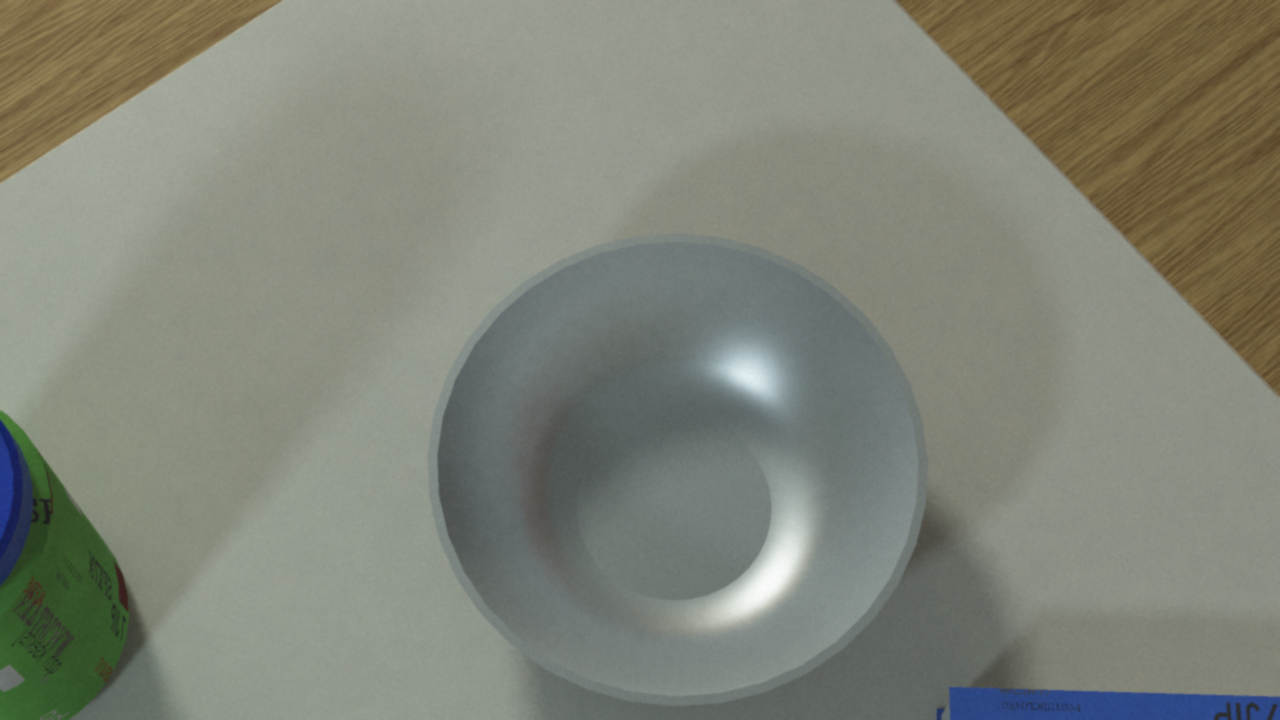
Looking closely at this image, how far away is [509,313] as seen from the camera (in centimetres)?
69.0

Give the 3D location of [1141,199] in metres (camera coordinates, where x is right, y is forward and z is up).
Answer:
(0.343, 1.477, 0.110)

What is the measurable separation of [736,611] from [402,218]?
183 millimetres

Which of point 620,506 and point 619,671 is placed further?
point 620,506

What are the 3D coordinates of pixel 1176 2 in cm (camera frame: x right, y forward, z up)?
(38.2, 153.7, 25.4)

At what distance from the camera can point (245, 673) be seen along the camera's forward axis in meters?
0.69

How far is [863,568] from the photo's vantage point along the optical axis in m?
0.68

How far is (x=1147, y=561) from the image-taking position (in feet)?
2.33

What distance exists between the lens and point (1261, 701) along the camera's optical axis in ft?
2.17

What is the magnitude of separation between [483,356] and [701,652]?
11.7 centimetres

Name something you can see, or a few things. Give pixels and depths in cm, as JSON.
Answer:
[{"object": "bowl", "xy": [677, 469], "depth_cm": 71.6}]

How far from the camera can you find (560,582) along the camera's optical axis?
69.6 cm

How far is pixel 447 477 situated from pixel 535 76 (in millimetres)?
175

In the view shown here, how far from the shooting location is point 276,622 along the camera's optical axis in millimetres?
699

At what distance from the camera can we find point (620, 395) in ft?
2.37

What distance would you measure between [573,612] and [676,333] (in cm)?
10.0
